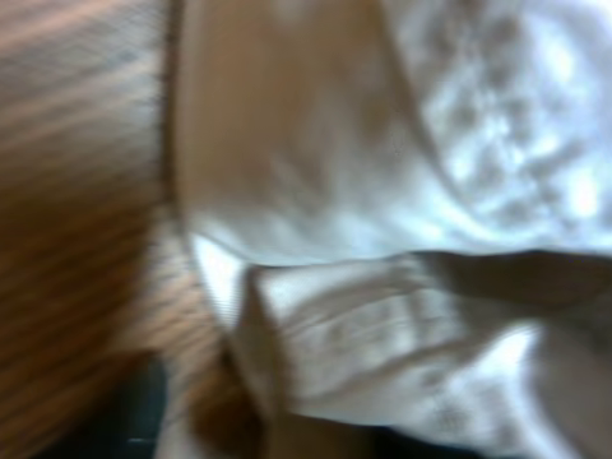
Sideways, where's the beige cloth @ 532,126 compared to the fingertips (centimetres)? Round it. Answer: The lateral offset of the beige cloth @ 532,126 from the gripper fingertips is 5 centimetres right.
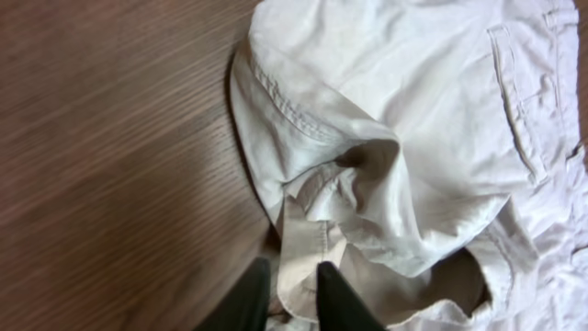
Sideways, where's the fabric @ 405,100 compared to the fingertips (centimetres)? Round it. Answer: The lateral offset of the fabric @ 405,100 from the gripper fingertips is 9 centimetres right.
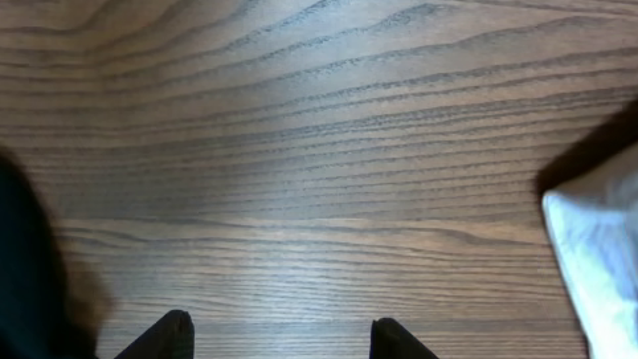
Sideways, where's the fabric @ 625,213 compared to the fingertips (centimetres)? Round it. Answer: The lateral offset of the fabric @ 625,213 from the gripper fingertips is 20 centimetres right.
